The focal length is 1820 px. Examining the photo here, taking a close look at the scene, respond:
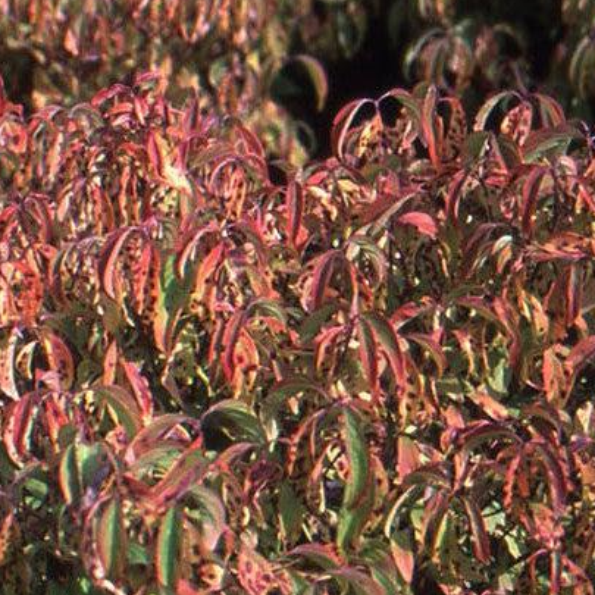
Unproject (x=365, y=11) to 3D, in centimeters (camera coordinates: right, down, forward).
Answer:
(17, -75, 479)

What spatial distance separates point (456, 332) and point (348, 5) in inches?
88.6

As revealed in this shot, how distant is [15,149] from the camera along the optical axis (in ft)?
9.58

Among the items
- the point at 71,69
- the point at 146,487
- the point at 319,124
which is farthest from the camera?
the point at 319,124

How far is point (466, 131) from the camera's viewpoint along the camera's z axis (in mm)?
3054

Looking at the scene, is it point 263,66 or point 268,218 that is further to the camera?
point 263,66

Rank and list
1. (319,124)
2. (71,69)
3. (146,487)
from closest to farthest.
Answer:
(146,487) < (71,69) < (319,124)

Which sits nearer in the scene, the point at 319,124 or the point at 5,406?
the point at 5,406

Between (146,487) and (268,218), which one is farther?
(268,218)

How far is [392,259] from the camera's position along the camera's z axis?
9.02ft

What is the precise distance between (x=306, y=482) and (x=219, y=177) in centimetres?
53

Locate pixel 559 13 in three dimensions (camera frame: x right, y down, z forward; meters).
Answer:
(0.63, -0.68, 4.47)

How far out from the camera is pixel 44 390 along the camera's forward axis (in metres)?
2.44

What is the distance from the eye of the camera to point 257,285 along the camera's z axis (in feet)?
8.47

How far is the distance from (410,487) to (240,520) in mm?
256

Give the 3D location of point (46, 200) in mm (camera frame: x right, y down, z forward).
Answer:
(-374, -144, 2702)

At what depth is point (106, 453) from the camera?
7.43 ft

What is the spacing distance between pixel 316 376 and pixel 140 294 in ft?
0.90

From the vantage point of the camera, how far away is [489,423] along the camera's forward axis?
2.55 meters

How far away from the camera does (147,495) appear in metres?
2.23

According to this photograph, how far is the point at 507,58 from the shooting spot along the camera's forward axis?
14.8 feet

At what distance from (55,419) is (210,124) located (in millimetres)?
741

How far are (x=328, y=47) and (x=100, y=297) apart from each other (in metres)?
2.26
